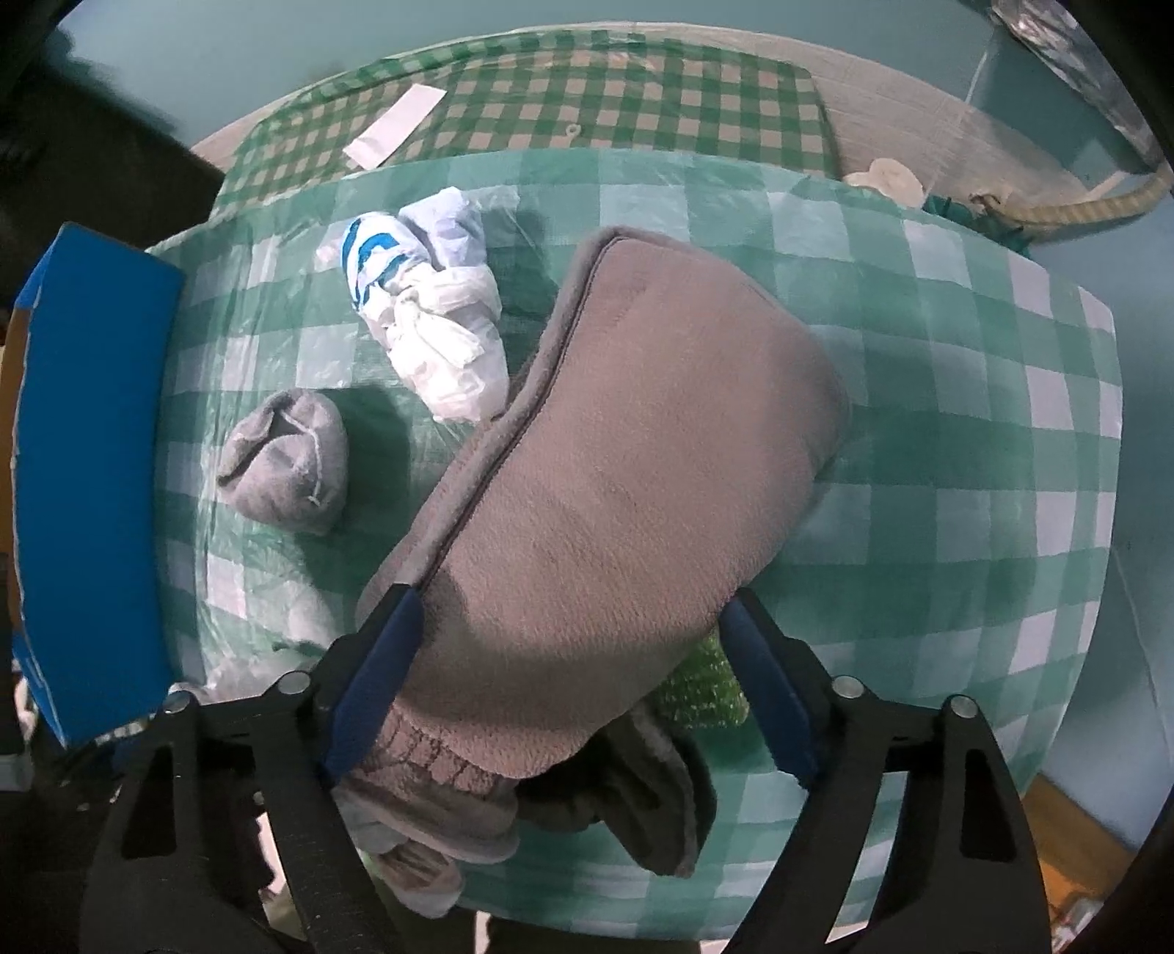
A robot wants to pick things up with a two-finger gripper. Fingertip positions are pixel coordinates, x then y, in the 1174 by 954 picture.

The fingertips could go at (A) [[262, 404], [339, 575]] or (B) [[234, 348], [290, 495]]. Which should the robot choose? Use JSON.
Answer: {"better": "A", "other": "finger_hits_object"}

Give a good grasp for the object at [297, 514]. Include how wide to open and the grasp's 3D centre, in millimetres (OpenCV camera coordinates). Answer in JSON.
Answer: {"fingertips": [[309, 558], [318, 370]], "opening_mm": 77, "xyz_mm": [-103, -4, 160]}

